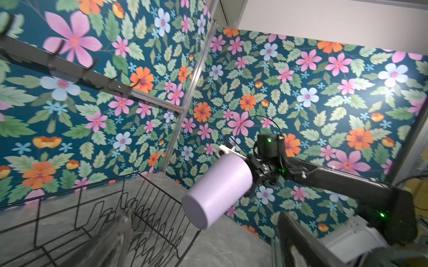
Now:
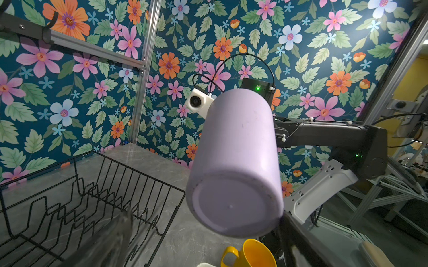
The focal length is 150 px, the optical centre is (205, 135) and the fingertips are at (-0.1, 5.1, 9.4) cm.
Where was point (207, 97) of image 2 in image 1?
[228, 150]
